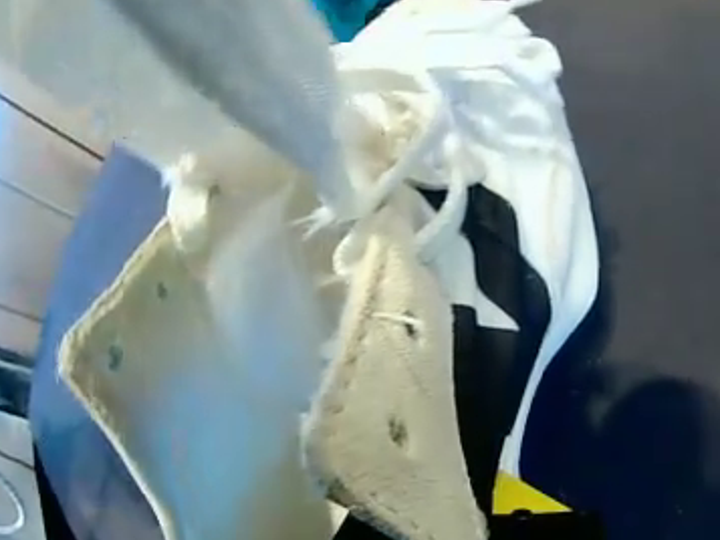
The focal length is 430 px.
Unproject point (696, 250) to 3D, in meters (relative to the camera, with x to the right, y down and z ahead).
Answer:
(0.158, -0.013, 0.157)

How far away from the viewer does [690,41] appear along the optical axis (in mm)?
190

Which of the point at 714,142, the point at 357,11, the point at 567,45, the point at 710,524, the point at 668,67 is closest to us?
the point at 710,524

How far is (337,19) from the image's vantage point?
342 millimetres

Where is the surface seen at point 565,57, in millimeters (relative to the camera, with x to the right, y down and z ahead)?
(127, -148, 236)

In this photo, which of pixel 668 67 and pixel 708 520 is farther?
pixel 668 67

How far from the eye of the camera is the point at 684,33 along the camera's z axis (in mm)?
194

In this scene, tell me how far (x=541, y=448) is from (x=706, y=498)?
8.4cm

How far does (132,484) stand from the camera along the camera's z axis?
341mm

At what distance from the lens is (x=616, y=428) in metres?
0.153

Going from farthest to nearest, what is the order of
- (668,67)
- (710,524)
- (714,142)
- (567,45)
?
(567,45), (668,67), (714,142), (710,524)

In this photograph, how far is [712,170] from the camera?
0.532 ft

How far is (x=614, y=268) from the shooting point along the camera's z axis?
178mm

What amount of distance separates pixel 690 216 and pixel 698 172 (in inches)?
1.13

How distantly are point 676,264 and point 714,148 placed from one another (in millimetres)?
78

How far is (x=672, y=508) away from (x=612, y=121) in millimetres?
210

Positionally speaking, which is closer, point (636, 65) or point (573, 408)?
point (573, 408)

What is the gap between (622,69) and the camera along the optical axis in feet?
0.691

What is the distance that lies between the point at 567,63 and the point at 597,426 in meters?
0.226

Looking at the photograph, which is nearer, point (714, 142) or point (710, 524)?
point (710, 524)

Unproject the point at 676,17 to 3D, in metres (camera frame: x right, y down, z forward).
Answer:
(0.205, -0.193, 0.201)

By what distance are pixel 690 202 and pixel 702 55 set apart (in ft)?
0.398

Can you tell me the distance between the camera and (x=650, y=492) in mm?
134
